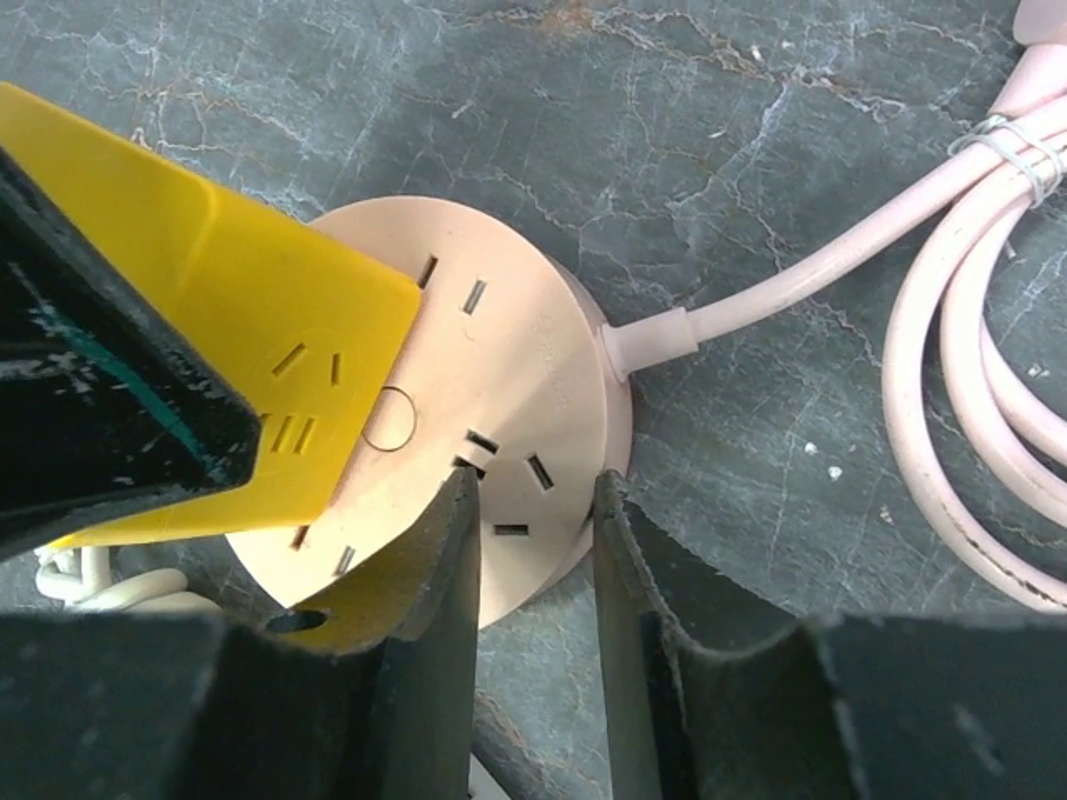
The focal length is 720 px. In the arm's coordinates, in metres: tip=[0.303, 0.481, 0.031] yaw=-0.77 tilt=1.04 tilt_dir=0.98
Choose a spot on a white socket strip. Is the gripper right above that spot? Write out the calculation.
White socket strip: at (505, 399)
Going straight down, the gripper lands at: (540, 483)
Gap right in the picture ≈ -0.007 m
Gap up in the picture ≈ 0.017 m
Picture right, in the arm's axes = (cos(yaw), sin(yaw)) = (cos(-0.77), sin(-0.77)) = (0.718, -0.696)
Picture up, in the arm's axes = (-sin(yaw), cos(yaw)) = (0.696, 0.718)
Move = gap right * picture right + gap up * picture up = -0.007 * (0.718, -0.696) + 0.017 * (0.696, 0.718) = (0.007, 0.017) m
Goal = tip + move = (0.303, 0.481) + (0.007, 0.017) = (0.310, 0.498) m
Distance to move = sqrt(0.007^2 + 0.017^2) = 0.018 m
Lined up (within 0.02 m)? 0.018 < 0.02, so yes
